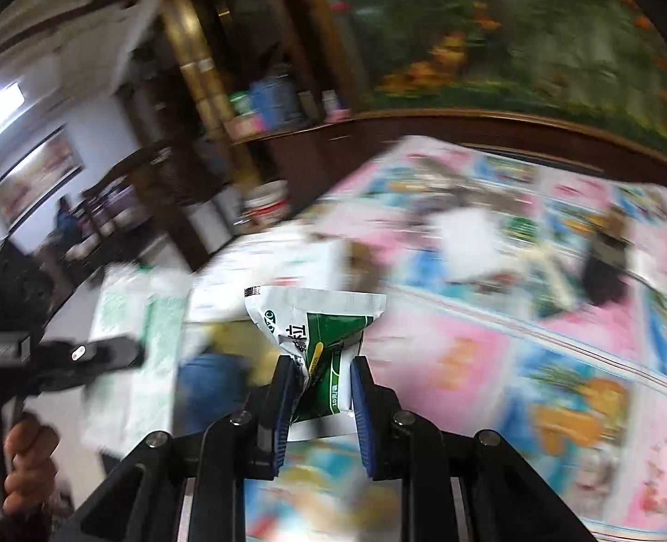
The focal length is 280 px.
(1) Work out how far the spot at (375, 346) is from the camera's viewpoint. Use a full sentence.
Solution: The range from the camera to the spot at (375, 346) is 0.244 metres.
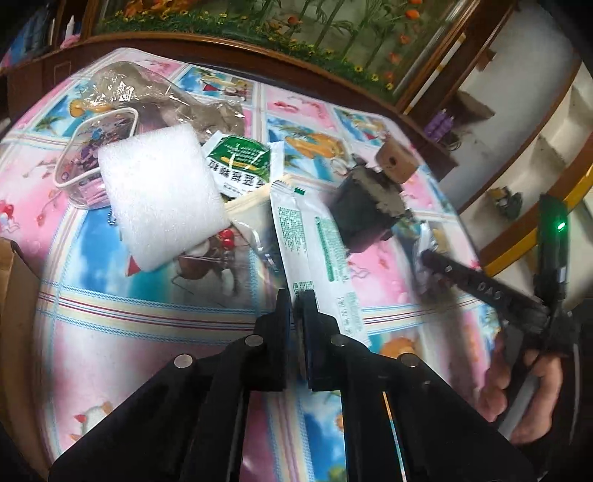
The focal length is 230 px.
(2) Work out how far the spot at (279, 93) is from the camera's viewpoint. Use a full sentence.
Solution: The range from the camera to the spot at (279, 93) is 0.366 metres.
